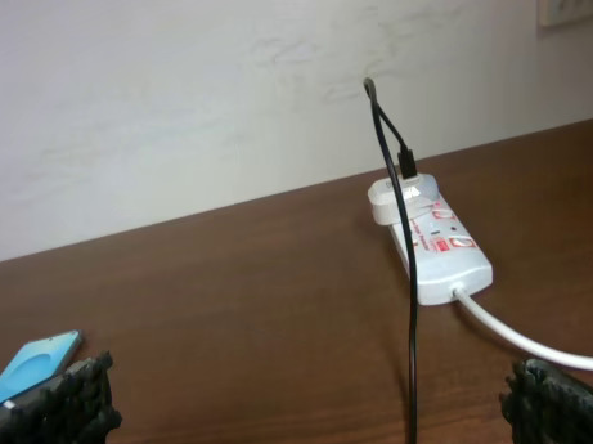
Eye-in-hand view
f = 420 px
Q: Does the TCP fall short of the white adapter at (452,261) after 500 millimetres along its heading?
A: nope
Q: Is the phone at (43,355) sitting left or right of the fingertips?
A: left
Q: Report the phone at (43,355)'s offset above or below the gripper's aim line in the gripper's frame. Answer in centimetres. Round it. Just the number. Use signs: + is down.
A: 21
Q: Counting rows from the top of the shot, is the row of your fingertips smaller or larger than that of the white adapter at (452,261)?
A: larger
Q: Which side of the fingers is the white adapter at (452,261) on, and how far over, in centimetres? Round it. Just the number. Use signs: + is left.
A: -11
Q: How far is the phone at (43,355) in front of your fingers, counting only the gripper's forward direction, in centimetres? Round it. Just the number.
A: 25
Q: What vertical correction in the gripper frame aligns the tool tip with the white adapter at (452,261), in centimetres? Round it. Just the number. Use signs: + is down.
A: 10
